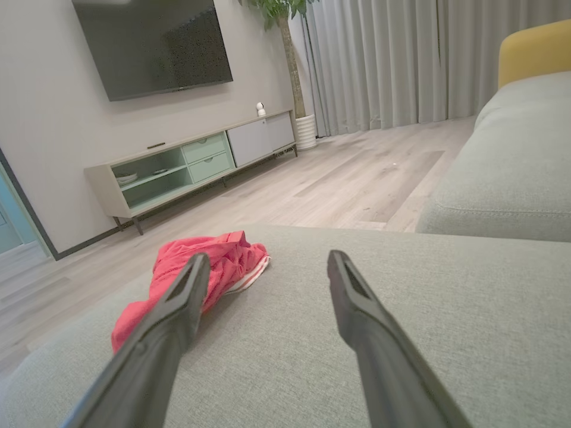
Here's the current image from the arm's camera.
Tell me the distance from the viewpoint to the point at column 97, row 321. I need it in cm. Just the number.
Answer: 39.0
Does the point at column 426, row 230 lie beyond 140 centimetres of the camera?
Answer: no
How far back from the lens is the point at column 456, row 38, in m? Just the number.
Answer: 3.044
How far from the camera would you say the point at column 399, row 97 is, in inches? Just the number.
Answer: 138.3
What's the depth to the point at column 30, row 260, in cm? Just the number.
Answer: 197.5
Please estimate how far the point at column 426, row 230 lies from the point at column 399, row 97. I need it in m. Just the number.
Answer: 3.357
